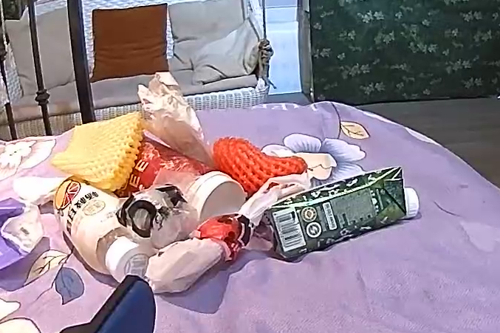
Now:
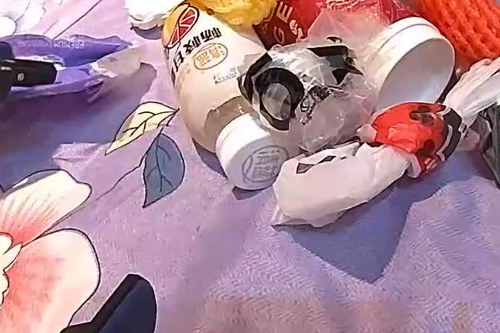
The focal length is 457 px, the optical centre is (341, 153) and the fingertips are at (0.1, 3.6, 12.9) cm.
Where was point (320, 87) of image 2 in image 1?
[165, 208]
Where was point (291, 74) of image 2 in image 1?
[148, 202]
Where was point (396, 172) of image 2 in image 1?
[216, 253]
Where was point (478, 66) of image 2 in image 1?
[257, 192]
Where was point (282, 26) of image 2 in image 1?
[135, 189]
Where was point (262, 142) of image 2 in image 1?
[134, 251]
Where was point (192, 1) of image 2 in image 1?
[73, 177]
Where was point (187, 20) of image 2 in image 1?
[73, 189]
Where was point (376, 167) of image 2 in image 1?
[204, 247]
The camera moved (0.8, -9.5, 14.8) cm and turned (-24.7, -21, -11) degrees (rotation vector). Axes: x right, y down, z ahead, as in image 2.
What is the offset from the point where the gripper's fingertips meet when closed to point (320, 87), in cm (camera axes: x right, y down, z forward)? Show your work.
In image 1: (165, 208)
Lens distortion: significant, but it mostly cancels in the depth
With the camera's turn undone = (165, 208) rotated by (24.7, 21, 11) degrees = (350, -11)
Shift in y = -11 - 87 = -98 px
Pixels from centre = -11 - 153 = -164 px
Depth = (focal length · move down - pixels from centre · move ahead) / shift = (457 · (-9.5) - (-164) · 14.8) / (-98) = (-4341.5 - (-2427.2)) / (-98) = -1914.3 / (-98) = 19.5 cm
Right of the camera = (x - centre x) · depth / focal length = (320 - 341) · 19.5 / 457 = -0.9 cm
Down from the camera = (y - centre y) · depth / focal length = (87 - 153) · 19.5 / 457 = -2.8 cm
From the fingertips = (right, down, depth) - fingertips = (-0.9, -2.8, 19.5) - (0.1, 3.6, 12.9) = (-1.0, -6.4, 6.6) cm
Between the fingers? no
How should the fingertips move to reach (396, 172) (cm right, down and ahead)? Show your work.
In image 1: (216, 253)
Lens distortion: small
With the camera's turn undone = (216, 253) rotated by (24.7, 21, 11) degrees = (391, 43)
Shift in y = 43 - 172 = -129 px
Pixels from centre = 43 - 153 = -110 px
Depth = (focal length · move down - pixels from centre · move ahead) / shift = (457 · (-9.5) - (-110) · 14.8) / (-129) = (-4341.5 - (-1628)) / (-129) = -2713.5 / (-129) = 21.0 cm
Right of the camera = (x - centre x) · depth / focal length = (396 - 341) · 21.0 / 457 = 2.5 cm
Down from the camera = (y - centre y) · depth / focal length = (172 - 153) · 21.0 / 457 = 0.9 cm
From the fingertips = (right, down, depth) - fingertips = (2.5, 0.9, 21.0) - (0.1, 3.6, 12.9) = (2.4, -2.7, 8.1) cm
Between the fingers? no
